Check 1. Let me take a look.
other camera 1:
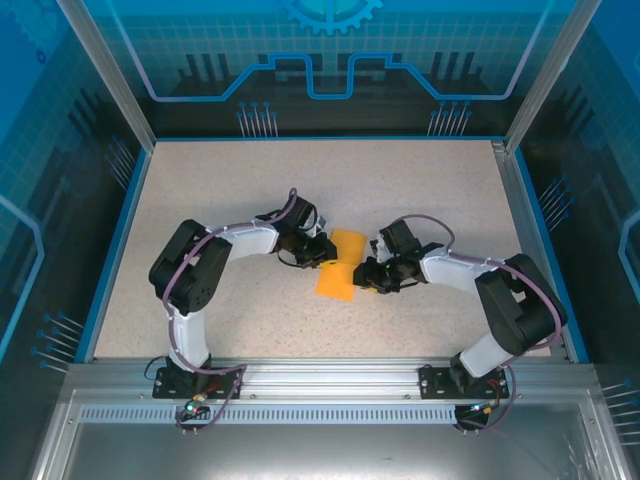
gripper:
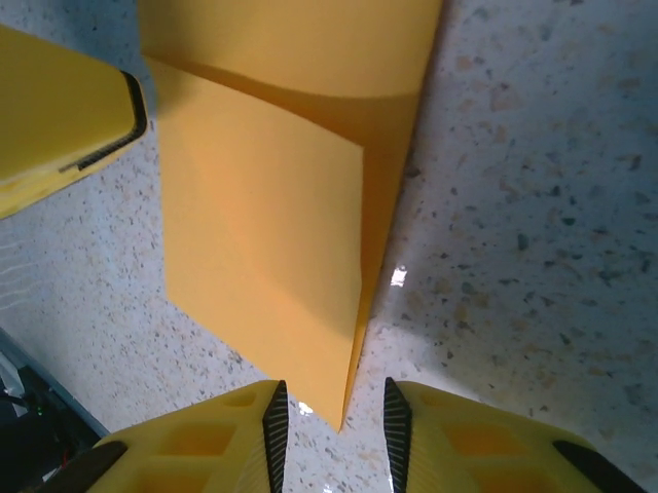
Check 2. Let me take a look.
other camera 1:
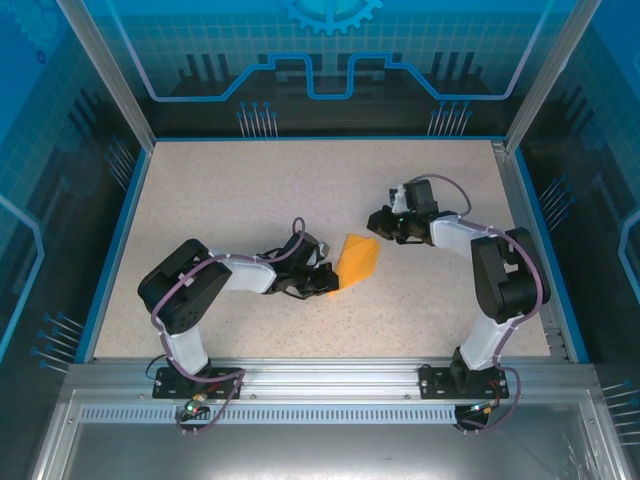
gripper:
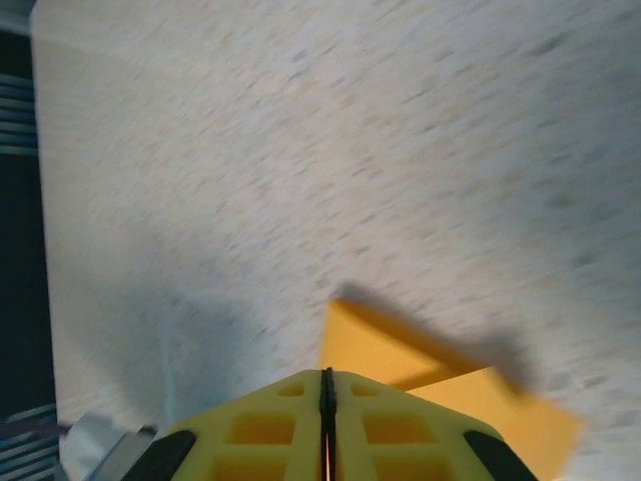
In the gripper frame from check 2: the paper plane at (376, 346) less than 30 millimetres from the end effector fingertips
no

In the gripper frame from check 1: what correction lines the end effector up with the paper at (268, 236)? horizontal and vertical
Roughly 20 millimetres to the left and 22 millimetres up.

